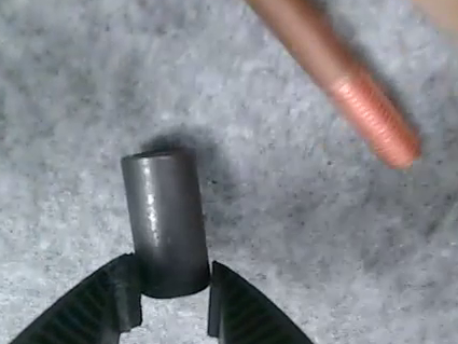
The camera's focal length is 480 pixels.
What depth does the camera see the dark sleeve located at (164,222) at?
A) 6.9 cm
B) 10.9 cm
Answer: B)
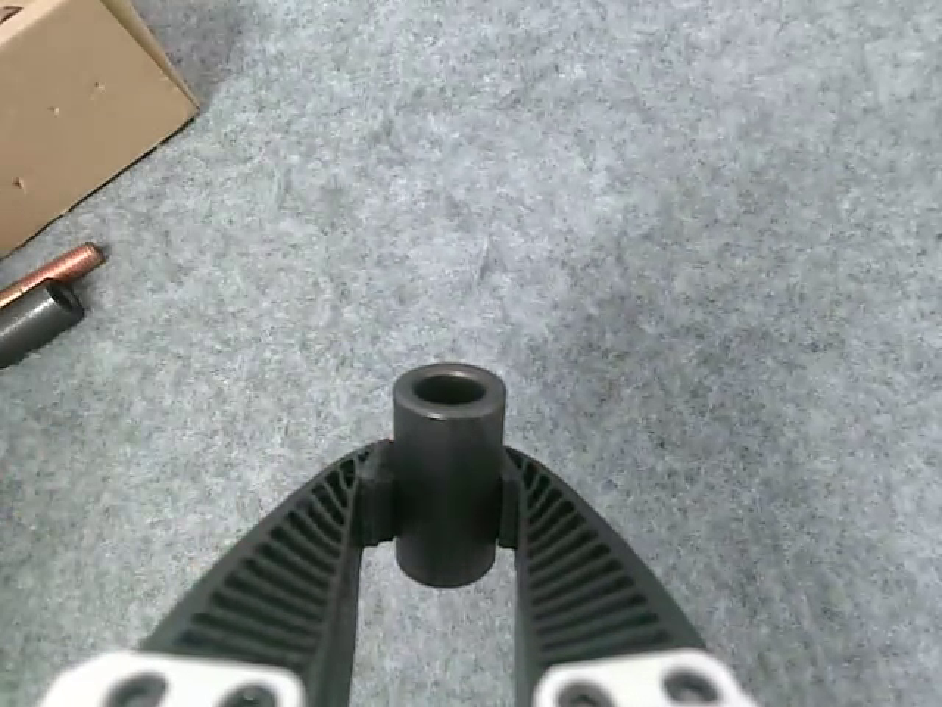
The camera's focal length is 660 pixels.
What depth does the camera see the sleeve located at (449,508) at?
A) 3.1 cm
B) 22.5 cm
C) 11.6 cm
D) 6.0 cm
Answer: C)
